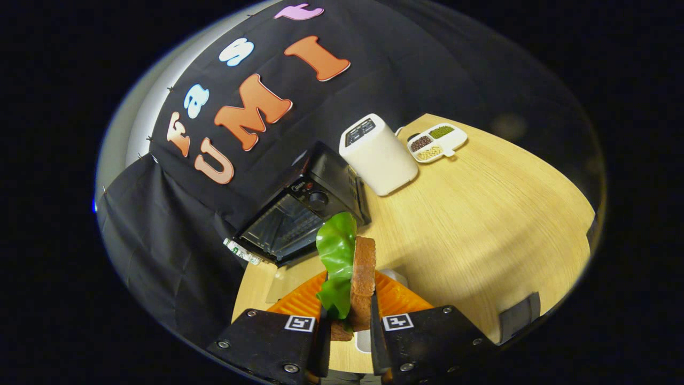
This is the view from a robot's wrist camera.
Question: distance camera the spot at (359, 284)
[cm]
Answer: 10.0 cm.

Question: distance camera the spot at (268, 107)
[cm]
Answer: 57.6 cm.

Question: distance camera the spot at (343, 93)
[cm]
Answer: 55.6 cm.

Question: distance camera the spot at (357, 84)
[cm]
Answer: 52.8 cm.

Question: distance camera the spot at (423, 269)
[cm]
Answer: 22.2 cm.

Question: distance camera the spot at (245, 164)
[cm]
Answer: 75.7 cm.

